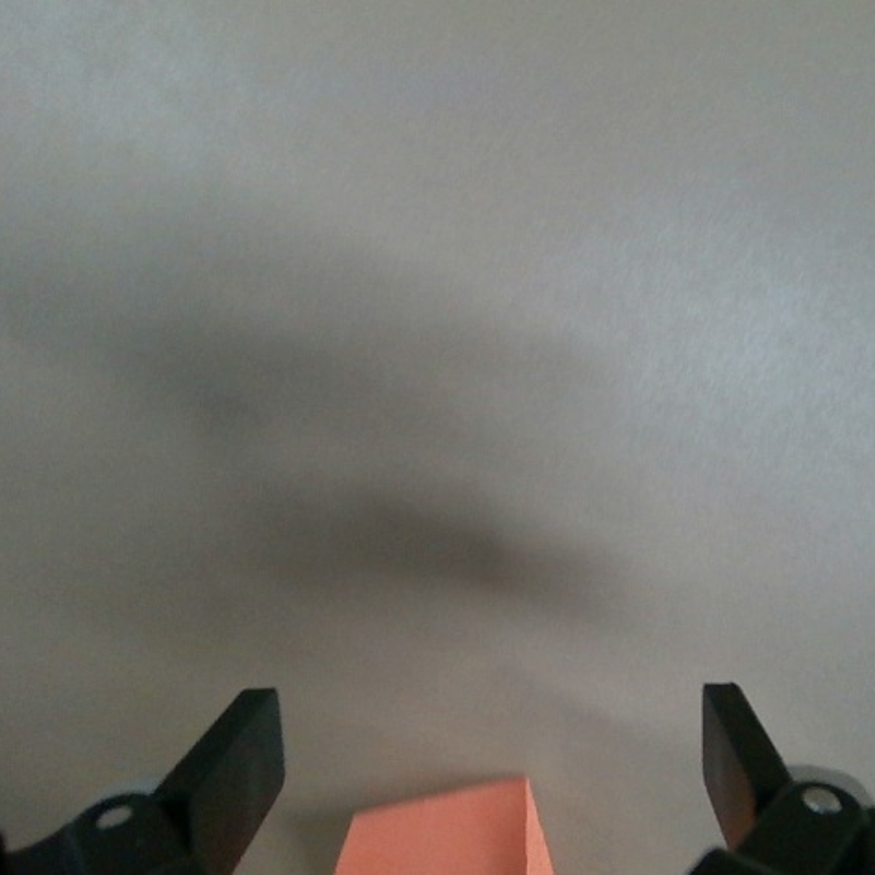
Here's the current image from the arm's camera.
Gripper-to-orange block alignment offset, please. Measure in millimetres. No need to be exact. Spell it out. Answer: Left: seven millimetres; down: seventy millimetres
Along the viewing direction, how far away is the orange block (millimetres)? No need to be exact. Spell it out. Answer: Two hundred twenty-two millimetres
